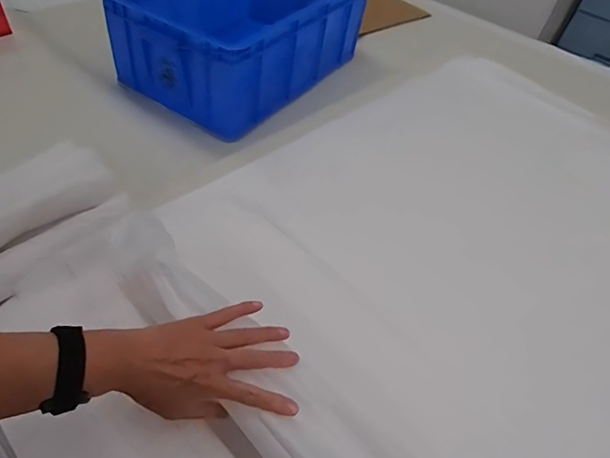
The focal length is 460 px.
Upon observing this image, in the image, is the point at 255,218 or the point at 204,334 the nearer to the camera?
the point at 204,334

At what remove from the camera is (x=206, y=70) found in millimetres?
782

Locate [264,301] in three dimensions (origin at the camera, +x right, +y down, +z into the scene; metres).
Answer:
(-0.075, 0.130, 0.840)

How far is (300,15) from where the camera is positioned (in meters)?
0.852

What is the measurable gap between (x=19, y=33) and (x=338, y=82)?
88.8 centimetres

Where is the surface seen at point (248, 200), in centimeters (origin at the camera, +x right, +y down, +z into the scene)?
(-9.7, -5.0, 77.4)

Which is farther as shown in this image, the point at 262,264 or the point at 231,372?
the point at 262,264

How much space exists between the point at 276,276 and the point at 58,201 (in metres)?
0.401

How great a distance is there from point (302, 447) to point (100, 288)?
31.5 cm

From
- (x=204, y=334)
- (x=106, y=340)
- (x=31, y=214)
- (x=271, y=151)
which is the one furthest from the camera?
(x=271, y=151)

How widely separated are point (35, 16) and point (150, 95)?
424 millimetres

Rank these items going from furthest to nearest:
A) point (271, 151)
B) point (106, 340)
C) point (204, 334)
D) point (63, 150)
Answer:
point (271, 151), point (63, 150), point (204, 334), point (106, 340)

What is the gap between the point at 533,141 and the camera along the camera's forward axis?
882 mm

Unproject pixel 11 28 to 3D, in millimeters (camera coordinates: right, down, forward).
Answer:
(-670, -458, 957)

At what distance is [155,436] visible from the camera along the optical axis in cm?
46.5

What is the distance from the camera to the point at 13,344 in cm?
36.5

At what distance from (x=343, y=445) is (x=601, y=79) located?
131.9 cm

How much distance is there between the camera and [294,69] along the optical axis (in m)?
0.932

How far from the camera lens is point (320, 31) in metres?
0.949

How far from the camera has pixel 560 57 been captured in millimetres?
1448

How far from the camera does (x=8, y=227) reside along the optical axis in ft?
1.746

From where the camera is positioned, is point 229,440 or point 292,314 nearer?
point 229,440

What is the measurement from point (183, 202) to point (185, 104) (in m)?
0.290
